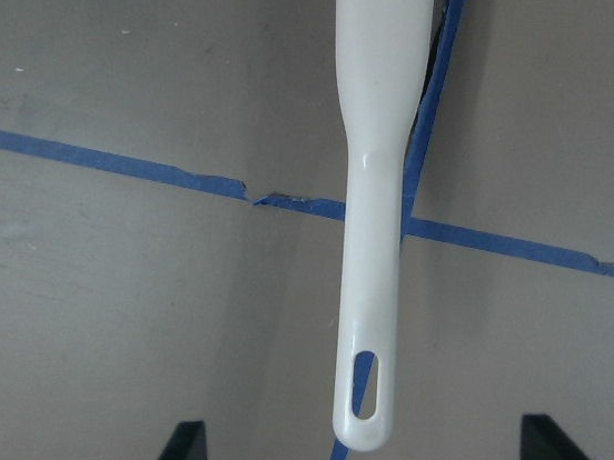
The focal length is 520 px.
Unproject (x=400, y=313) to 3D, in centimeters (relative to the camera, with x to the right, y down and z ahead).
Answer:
(5.3, 4.7, 28.7)

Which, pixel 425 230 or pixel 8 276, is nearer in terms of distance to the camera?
pixel 425 230

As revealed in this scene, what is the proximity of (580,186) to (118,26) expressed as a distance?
248 millimetres

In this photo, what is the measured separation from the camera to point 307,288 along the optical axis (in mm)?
288

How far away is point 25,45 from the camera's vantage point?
268 mm

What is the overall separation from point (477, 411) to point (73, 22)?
0.30 m

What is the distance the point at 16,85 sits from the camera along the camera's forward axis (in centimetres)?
27.4

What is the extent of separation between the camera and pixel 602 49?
0.812 feet

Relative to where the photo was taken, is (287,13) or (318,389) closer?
(287,13)

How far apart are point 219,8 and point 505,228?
0.18 m

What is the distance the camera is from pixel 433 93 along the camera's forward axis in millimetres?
258

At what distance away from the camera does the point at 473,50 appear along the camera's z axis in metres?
0.25

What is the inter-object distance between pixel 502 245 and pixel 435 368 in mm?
80

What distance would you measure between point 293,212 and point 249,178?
2.9cm

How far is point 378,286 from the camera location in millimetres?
202

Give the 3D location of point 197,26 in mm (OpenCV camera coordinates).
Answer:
(-54, -101, 260)

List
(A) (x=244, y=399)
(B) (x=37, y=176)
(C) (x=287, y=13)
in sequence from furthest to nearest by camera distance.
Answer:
(A) (x=244, y=399)
(B) (x=37, y=176)
(C) (x=287, y=13)

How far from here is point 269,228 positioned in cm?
28.1

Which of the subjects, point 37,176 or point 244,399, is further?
point 244,399

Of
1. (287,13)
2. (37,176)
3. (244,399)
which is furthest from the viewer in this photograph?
(244,399)

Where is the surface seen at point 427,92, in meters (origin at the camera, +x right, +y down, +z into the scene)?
(0.060, -0.068, 0.258)

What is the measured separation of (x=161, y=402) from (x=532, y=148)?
25.5 cm

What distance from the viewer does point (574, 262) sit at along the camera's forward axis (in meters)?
0.27
